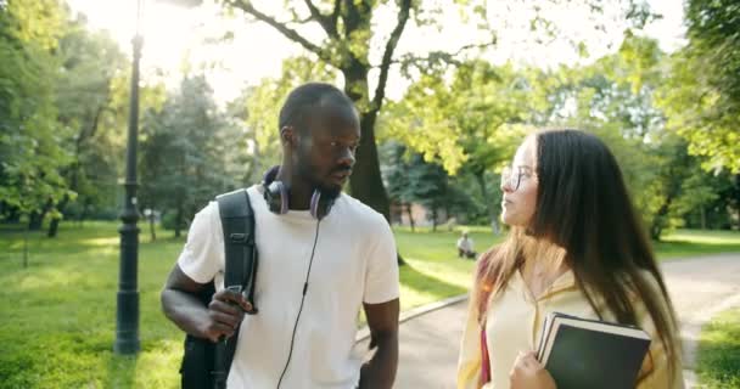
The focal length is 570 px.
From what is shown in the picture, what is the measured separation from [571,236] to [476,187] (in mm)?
54315

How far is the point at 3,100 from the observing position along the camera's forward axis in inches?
526

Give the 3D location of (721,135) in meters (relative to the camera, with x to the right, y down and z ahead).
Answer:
(5.42, -0.91, 8.73)

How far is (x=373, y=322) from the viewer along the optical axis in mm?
2303

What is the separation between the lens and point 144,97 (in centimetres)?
1563

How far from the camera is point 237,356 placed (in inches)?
81.6

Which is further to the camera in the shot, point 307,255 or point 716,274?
point 716,274

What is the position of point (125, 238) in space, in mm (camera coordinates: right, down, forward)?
(-3200, 583, 7410)

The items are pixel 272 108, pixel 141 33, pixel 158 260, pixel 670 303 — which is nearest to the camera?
pixel 670 303

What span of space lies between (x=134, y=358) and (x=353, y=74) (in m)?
8.98

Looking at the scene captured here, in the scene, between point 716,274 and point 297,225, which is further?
point 716,274

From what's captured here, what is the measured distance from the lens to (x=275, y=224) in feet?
6.98

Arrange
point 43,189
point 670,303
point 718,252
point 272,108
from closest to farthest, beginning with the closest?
point 670,303, point 43,189, point 272,108, point 718,252

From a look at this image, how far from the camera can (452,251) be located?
89.1ft

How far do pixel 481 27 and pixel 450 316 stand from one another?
22.9 ft

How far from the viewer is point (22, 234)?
127ft

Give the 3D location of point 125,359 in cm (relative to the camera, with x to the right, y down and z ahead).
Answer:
(-305, 206, 707)

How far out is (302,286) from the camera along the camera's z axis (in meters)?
2.06

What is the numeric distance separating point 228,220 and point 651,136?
14.6m

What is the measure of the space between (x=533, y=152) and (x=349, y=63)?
10.6 m

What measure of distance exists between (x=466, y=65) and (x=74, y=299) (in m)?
10.5

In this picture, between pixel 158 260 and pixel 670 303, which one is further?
pixel 158 260

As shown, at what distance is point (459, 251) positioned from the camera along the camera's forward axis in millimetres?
22922
